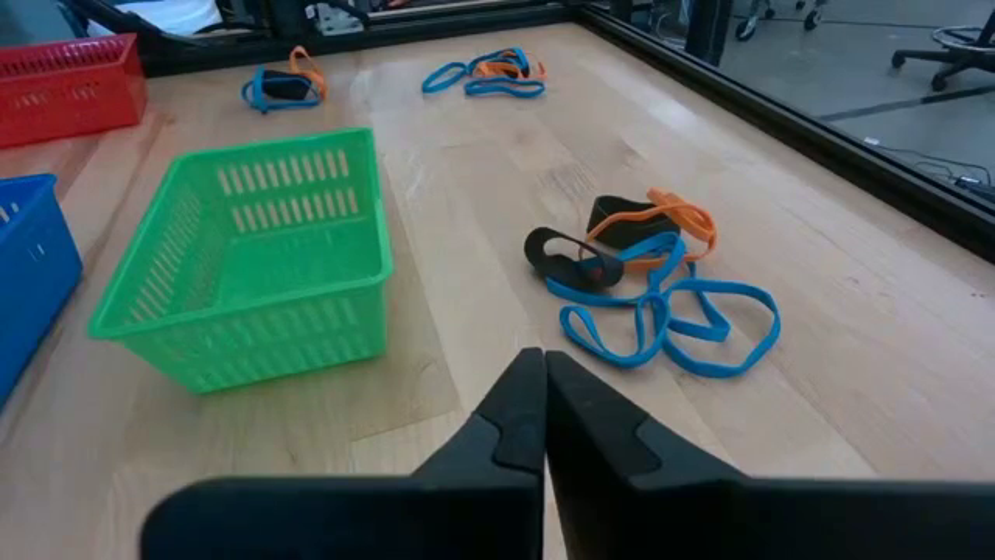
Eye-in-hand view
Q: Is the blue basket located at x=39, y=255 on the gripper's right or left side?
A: left
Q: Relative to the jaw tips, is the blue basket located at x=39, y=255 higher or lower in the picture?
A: higher
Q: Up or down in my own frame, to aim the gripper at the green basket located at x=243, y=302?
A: down
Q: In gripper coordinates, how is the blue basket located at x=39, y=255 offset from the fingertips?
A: left by 24.7 cm, down by 2.3 cm, forward by 14.8 cm
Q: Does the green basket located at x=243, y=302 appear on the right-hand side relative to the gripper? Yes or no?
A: no
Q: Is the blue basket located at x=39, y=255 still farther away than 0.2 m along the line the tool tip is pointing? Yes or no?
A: no
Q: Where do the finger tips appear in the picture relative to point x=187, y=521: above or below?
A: above
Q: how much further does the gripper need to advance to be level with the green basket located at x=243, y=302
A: 8.3 cm
